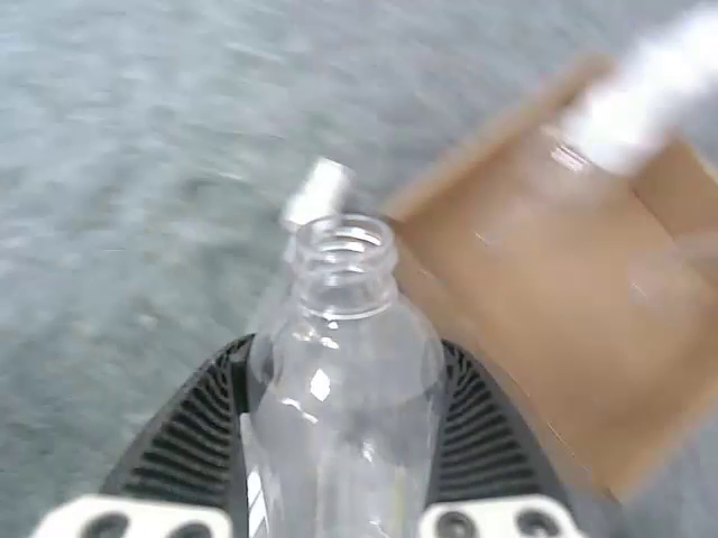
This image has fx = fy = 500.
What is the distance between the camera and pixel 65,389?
around 23.5 centimetres
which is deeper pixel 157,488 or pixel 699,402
pixel 699,402
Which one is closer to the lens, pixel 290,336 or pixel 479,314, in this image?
pixel 290,336
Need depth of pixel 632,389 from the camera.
around 26.5 centimetres
